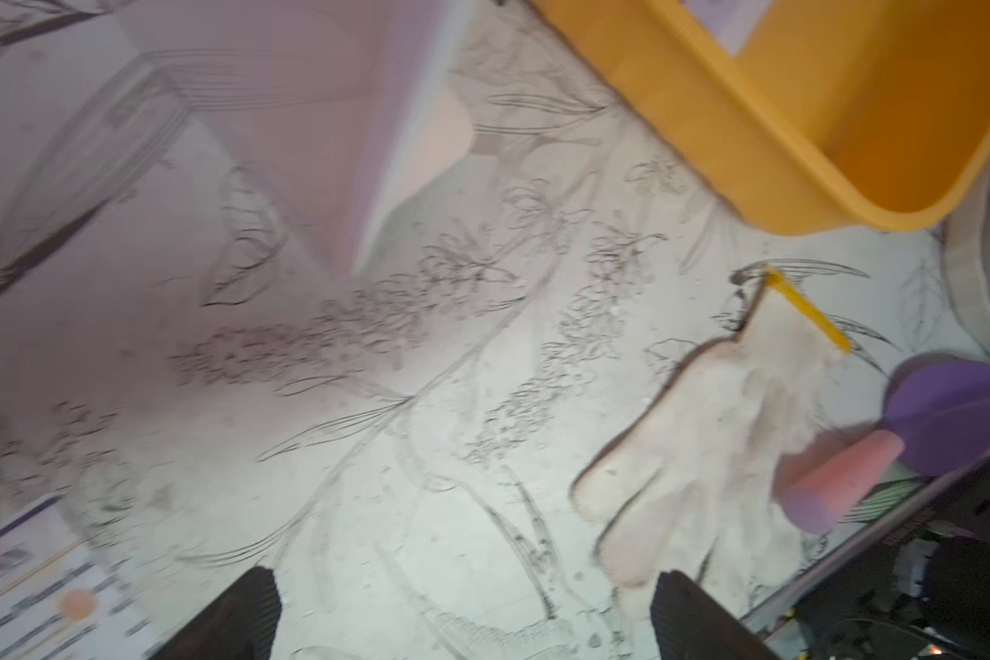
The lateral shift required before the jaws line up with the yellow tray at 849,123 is 246 millimetres to the right.
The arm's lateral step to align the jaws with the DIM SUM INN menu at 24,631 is 204 millimetres to the left.
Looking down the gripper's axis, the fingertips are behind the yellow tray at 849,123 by 238 millimetres.
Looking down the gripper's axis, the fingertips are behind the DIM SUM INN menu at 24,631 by 54 millimetres.
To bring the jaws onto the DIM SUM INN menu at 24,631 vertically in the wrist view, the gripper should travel 103 millimetres down.
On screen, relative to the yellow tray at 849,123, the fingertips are lower.
